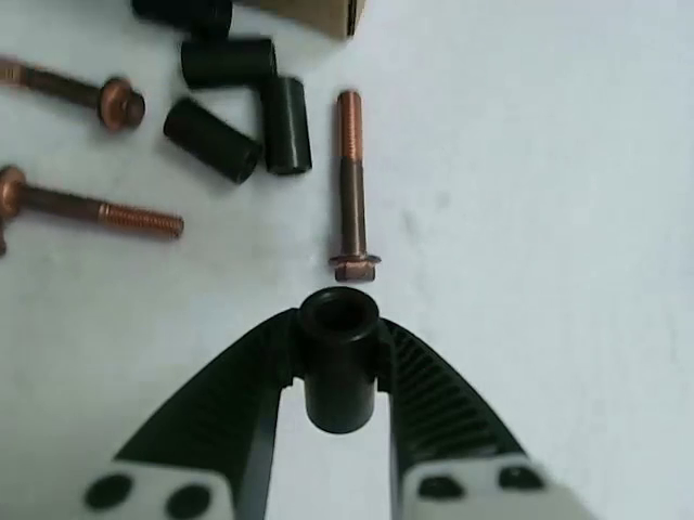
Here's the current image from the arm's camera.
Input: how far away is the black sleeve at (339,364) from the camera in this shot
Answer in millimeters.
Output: About 116 millimetres
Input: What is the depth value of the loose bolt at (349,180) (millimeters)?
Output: About 191 millimetres
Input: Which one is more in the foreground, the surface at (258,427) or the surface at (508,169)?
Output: The surface at (258,427)
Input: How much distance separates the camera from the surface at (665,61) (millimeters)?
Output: About 205 millimetres
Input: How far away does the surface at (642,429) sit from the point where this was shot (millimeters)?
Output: About 194 millimetres
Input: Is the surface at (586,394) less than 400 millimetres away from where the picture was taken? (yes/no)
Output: Yes
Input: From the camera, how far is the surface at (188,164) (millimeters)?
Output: About 198 millimetres
